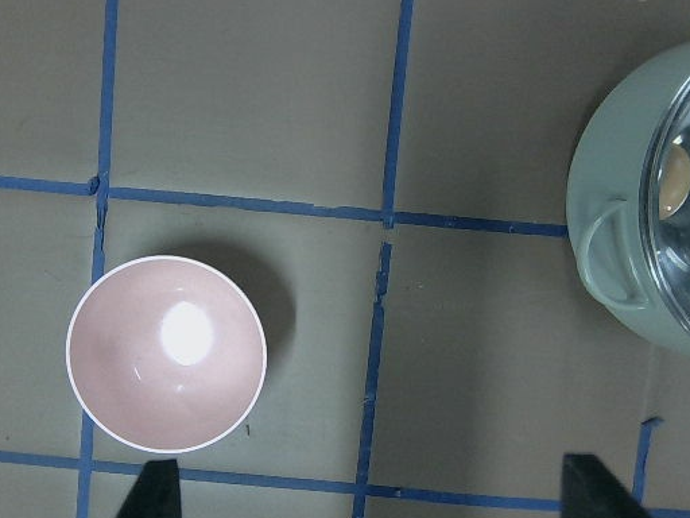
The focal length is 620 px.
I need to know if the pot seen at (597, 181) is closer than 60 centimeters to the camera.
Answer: yes
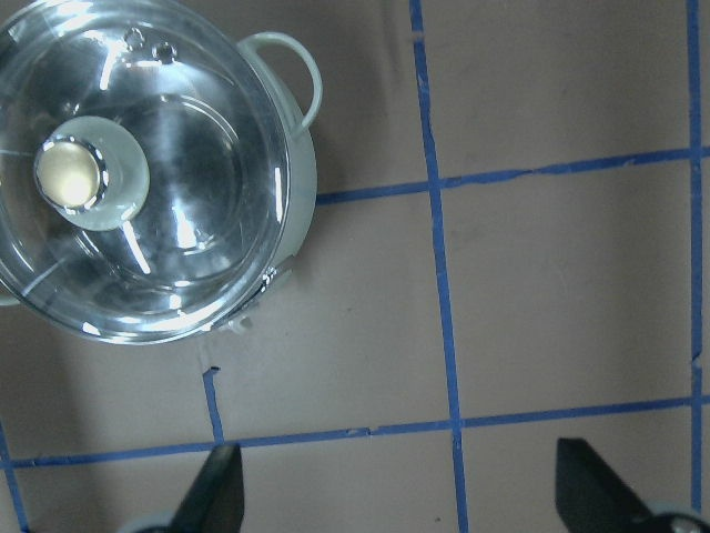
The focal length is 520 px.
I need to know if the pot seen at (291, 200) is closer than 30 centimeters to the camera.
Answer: no
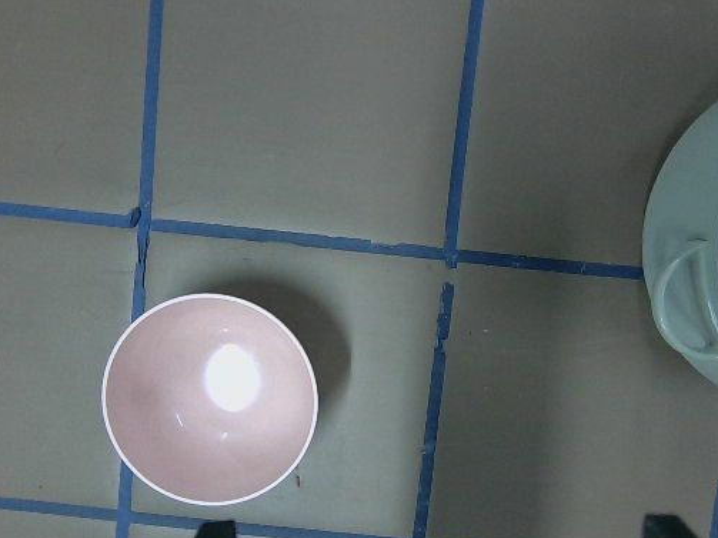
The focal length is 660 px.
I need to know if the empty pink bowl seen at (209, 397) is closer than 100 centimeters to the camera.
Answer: yes
